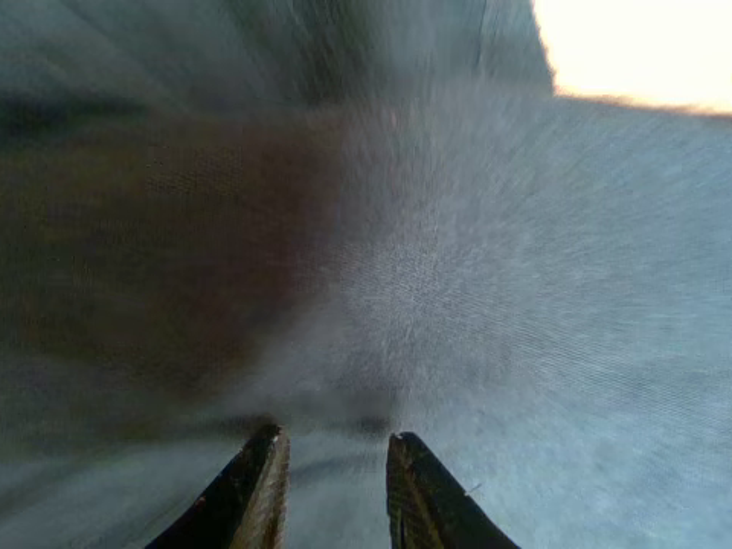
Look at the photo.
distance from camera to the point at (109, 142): 0.09 meters
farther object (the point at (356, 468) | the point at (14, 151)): the point at (356, 468)
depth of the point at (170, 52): 0.09 meters
